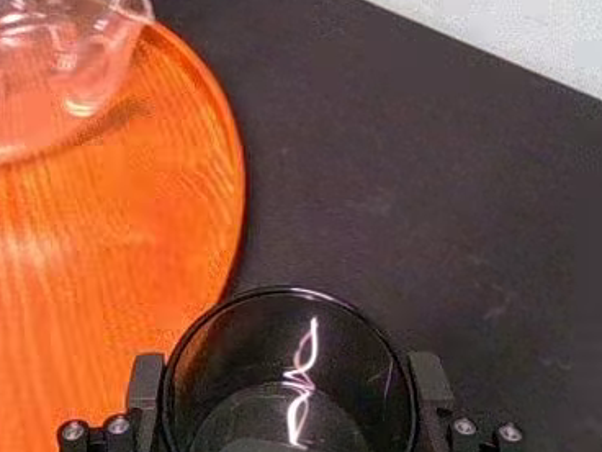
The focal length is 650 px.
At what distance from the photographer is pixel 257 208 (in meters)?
0.285

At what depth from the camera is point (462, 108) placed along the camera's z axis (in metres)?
0.335

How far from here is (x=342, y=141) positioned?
12.43 inches

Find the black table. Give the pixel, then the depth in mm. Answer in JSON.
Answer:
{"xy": [555, 223], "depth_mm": 290}

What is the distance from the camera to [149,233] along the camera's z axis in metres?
0.270

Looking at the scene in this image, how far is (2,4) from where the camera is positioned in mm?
240

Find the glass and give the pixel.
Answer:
(288, 426)

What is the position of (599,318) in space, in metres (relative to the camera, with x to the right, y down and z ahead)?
(0.116, 0.036, 0.259)

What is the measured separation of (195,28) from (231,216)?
15.2 centimetres

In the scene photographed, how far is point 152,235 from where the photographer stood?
10.60 inches

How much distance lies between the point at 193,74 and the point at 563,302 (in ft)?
0.665

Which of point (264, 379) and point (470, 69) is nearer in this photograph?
point (264, 379)

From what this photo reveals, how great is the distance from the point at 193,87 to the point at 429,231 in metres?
0.142

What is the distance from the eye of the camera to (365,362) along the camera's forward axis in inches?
7.45

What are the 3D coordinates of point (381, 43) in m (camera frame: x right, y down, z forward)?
(0.047, -0.106, 0.369)

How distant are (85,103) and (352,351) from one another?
160mm

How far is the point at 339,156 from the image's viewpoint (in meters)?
0.309

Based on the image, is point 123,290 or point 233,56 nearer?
point 123,290

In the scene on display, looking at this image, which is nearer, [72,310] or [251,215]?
[72,310]
